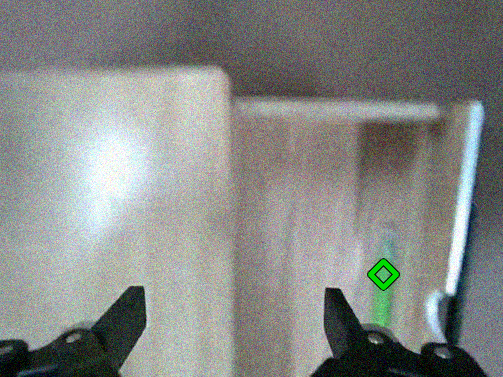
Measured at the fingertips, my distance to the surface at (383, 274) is 22.5 cm.
